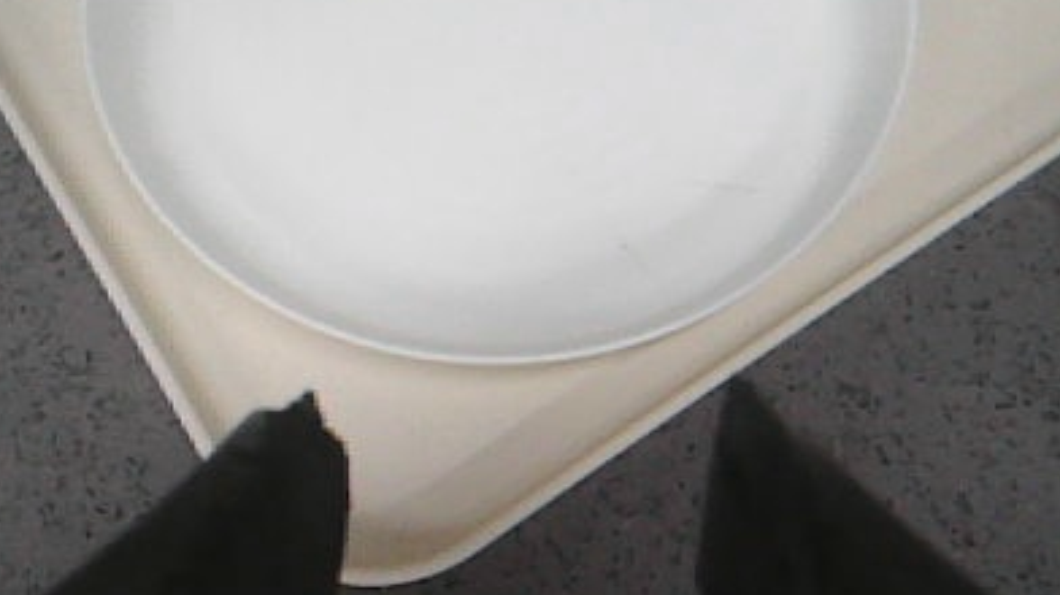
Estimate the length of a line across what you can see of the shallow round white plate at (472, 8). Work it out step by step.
Actual size: about 18.5 cm
Edges: (85, 8), (912, 8)
Size in pixels = 912 - 85 = 827 px
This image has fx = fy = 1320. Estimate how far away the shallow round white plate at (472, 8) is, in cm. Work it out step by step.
Depth = focal length * actual size / size in pixels = 1320 * 18.5 / 827 = 29.5 cm
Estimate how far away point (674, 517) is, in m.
0.27
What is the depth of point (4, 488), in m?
0.27
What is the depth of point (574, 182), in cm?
29.5
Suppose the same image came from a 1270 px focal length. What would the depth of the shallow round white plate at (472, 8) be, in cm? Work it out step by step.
Depth = focal length * actual size / size in pixels = 1270 * 18.5 / 827 = 28.4 cm
